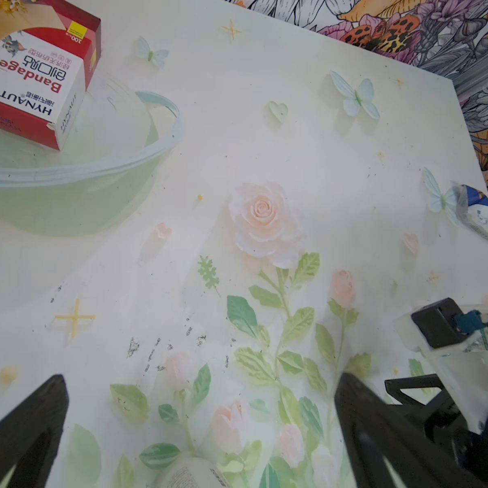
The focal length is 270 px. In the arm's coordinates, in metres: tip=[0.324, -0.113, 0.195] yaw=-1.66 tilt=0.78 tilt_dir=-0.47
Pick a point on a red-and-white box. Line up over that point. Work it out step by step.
Red-and-white box: pixel (8, 66)
Where the gripper would land: (138, 339)
Error right in the image ≈ -0.129 m
Error up in the image ≈ 0.222 m
Image right, in the arm's axes = (cos(yaw), sin(yaw)) = (cos(-1.66), sin(-1.66)) = (-0.089, -0.996)
Image up, in the arm's axes = (-sin(yaw), cos(yaw)) = (0.996, -0.089)
Move = error right × image right + error up × image up = -0.129 × (-0.089, -0.996) + 0.222 × (0.996, -0.089) = (0.233, 0.109) m
Target = tip + move = (0.324, -0.113) + (0.233, 0.109) = (0.557, -0.004) m
Length of the move = √(0.233² + 0.109²) = 0.257 m
Lined up already (within 0.02 m)? 0.257 ≥ 0.02, so no
